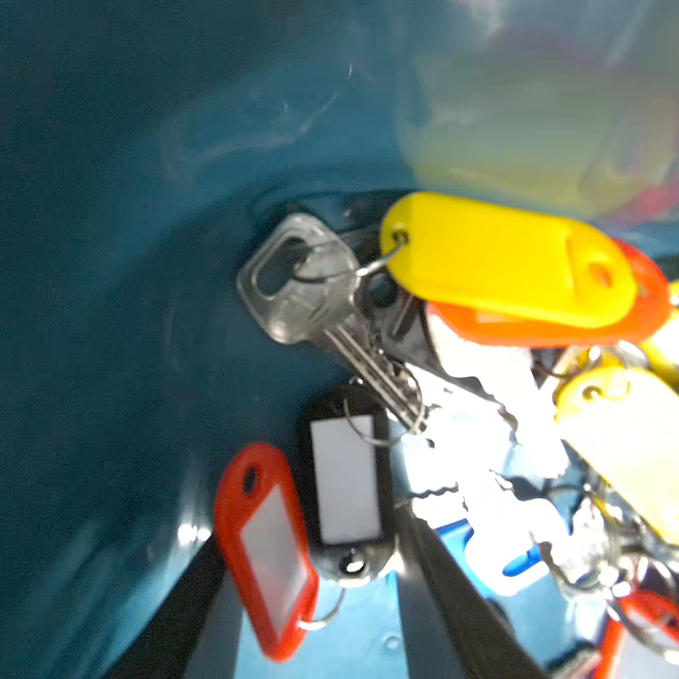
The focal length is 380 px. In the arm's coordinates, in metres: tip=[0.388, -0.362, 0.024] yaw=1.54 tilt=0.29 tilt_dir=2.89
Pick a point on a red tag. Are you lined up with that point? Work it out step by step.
Red tag: at (257, 510)
Going straight down, the gripper lands at: (313, 542)
Gap right in the picture ≈ -0.012 m
Gap up in the picture ≈ 0.019 m
Picture right, in the arm's axes = (cos(yaw), sin(yaw)) = (cos(1.54), sin(1.54)) = (0.031, 1.000)
Picture up, in the arm's axes = (-sin(yaw), cos(yaw)) = (-1.000, 0.031)
Move = gap right × picture right + gap up × picture up = -0.012 × (0.031, 1.000) + 0.019 × (-1.000, 0.031) = (-0.019, -0.011) m
New position = tip + move = (0.388, -0.362) + (-0.019, -0.011) = (0.369, -0.373) m
Length of the move = √((-0.019)² + (-0.011)²) = 0.022 m
Lined up (within 0.02 m)? 0.022 ≥ 0.02, so no
